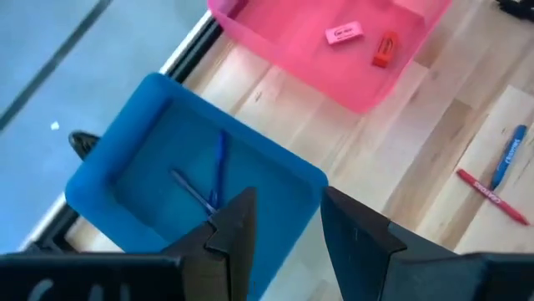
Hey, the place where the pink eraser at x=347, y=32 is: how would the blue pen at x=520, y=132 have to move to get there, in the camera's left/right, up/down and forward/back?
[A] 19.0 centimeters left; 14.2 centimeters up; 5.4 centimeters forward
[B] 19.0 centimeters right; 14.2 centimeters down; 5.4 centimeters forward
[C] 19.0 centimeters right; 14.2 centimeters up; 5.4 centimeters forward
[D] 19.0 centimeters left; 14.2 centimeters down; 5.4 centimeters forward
A
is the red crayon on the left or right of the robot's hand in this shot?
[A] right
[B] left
A
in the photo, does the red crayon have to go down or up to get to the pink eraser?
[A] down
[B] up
B
